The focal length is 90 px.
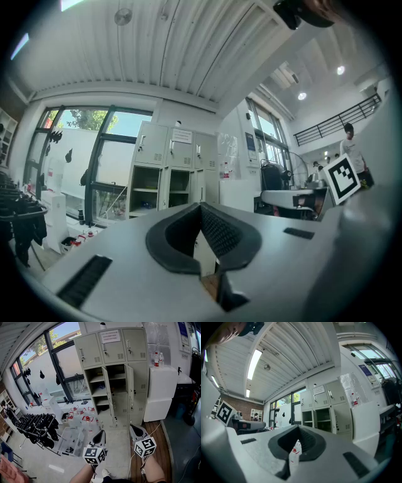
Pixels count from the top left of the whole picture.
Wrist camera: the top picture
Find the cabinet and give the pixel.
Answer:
[166, 182]

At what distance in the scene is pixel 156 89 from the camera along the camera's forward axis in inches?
55.46

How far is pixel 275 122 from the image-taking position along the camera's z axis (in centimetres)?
425.2

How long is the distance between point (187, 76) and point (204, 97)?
55.7 cm

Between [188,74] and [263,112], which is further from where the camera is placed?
[263,112]

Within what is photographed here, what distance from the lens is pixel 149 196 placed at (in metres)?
1.04

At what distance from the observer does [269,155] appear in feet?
9.75

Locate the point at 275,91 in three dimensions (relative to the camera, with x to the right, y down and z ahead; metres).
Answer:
(3.508, -3.102, 3.172)

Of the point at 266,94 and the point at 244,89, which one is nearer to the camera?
the point at 244,89

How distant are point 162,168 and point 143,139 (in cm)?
33.9

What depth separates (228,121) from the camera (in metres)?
2.04

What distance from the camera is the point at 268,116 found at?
13.369 ft

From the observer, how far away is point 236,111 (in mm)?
2297

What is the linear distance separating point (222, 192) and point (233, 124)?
1.68 metres

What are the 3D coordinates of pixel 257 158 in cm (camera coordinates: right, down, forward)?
(139.6, 1.7, 211.5)

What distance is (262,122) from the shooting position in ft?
11.24

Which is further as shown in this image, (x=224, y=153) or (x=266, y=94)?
(x=266, y=94)

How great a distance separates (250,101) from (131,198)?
4918 mm
